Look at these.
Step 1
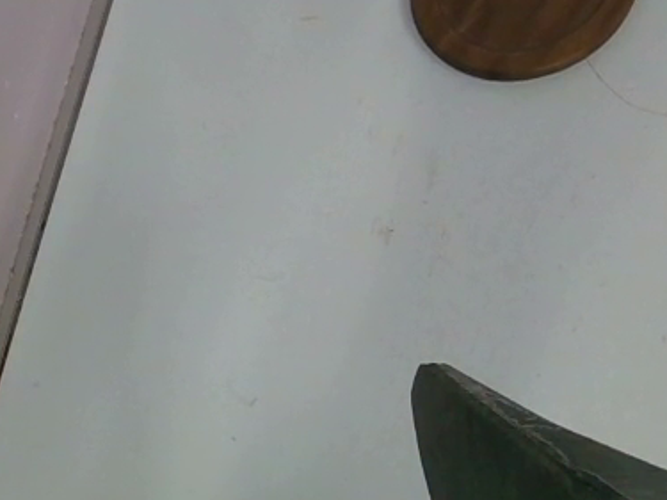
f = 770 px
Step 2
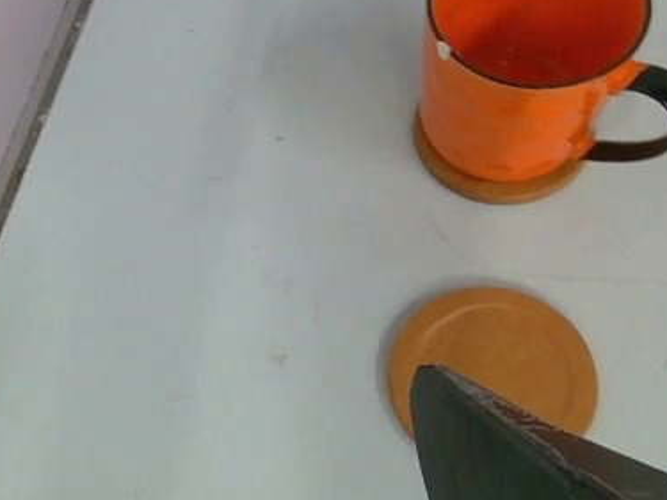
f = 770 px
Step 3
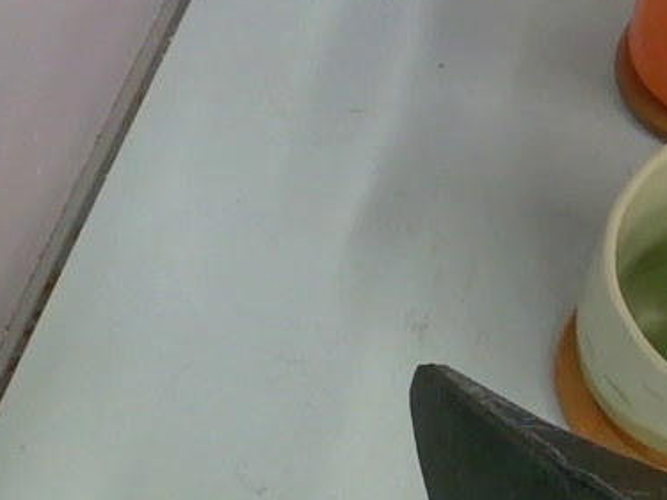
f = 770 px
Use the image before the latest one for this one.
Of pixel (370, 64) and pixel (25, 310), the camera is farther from pixel (370, 64).
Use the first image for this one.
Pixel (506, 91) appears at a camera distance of 0.34 m.
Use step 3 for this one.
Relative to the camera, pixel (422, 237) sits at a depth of 0.34 m.
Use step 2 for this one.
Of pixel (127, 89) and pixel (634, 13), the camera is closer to pixel (634, 13).
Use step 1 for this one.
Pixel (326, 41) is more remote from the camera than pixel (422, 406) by 0.21 m.
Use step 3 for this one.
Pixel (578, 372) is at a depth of 0.30 m.
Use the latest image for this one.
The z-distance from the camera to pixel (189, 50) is 0.40 m.
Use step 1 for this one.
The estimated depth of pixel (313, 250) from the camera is 0.34 m.
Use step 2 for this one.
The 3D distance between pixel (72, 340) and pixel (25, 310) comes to 0.03 m.
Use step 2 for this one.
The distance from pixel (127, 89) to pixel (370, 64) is 0.14 m.
